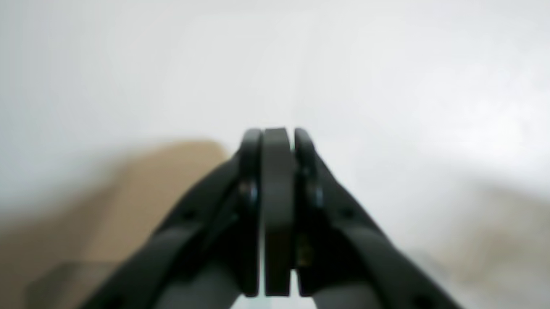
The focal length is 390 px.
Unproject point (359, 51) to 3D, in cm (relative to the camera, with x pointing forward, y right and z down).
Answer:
(13.5, 2.8, -3.5)

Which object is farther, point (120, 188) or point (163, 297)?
point (120, 188)

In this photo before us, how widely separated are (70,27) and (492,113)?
146mm

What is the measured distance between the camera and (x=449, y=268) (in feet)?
0.451

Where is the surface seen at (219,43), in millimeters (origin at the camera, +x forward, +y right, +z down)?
(133, -19, -37)

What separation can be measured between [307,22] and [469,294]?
11.1 cm

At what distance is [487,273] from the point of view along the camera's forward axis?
0.454ft

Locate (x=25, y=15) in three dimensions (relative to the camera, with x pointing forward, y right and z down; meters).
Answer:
(0.132, -0.083, -0.046)

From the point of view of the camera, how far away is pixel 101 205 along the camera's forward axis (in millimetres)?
132

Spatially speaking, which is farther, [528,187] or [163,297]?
[528,187]

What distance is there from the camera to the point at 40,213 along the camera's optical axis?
0.132 m

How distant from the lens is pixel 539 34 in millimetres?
136

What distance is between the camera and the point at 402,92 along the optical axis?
0.445 ft

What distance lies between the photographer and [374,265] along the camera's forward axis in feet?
0.229

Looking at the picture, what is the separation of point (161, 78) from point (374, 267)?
96 millimetres

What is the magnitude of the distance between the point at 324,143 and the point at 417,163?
33 millimetres

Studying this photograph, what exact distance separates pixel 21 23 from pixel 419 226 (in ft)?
0.495

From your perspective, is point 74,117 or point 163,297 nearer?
point 163,297

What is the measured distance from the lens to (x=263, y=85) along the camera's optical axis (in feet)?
0.439

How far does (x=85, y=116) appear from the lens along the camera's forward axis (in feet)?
0.433

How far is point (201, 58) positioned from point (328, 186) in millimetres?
67
